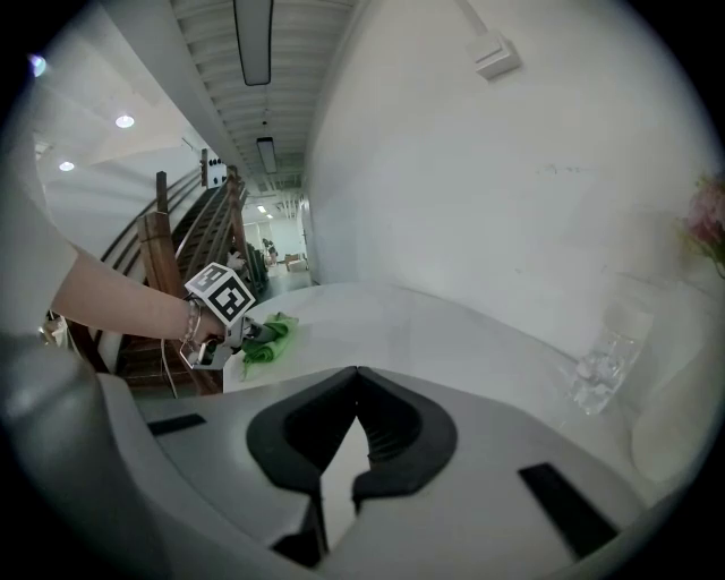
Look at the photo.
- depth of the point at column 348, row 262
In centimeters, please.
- ~131.7cm
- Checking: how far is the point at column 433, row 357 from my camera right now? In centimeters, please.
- ~26.5cm
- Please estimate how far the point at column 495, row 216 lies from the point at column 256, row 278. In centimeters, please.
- ~380.4cm
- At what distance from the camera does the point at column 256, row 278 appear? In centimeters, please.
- ~324.4cm
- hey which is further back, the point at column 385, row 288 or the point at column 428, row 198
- the point at column 385, row 288
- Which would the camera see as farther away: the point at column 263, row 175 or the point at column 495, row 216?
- the point at column 263, row 175
